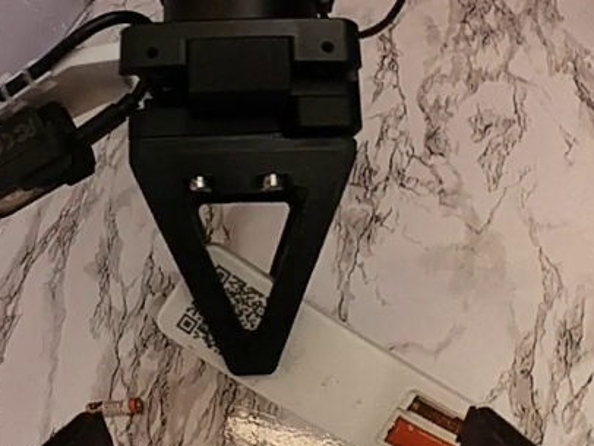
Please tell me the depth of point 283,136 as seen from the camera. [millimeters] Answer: Roughly 140 mm from the viewpoint.
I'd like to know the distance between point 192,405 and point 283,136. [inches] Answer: I'd say 8.5 in.
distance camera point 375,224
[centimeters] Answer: Roughly 31.9 cm.
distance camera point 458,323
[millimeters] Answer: That's 267 mm.
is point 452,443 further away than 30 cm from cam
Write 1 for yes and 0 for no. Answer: 0
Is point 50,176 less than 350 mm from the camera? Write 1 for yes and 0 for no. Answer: 1
